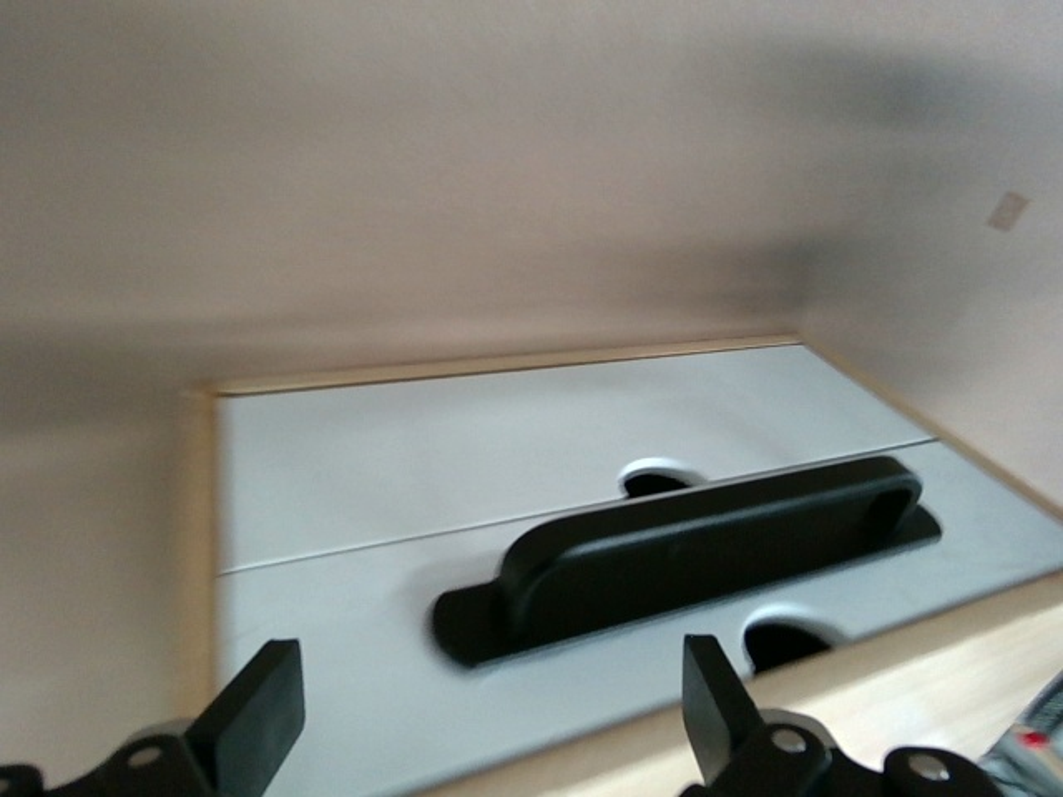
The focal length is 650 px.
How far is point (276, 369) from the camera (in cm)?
29.4
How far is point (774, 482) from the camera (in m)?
0.230
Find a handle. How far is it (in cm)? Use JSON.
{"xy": [698, 550], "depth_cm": 21.5}
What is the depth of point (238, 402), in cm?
28.8
